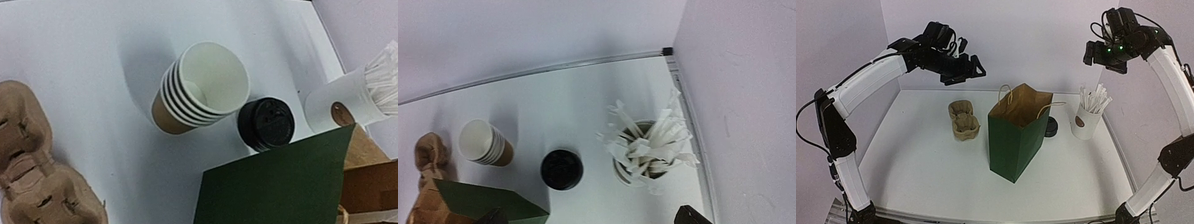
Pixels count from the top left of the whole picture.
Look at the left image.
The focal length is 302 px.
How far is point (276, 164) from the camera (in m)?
0.276
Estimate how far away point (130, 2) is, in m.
0.469
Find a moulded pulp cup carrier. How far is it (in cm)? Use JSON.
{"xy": [30, 177], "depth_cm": 26.4}
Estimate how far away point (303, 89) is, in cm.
60.5
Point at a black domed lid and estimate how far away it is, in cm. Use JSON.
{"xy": [266, 123], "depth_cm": 47.3}
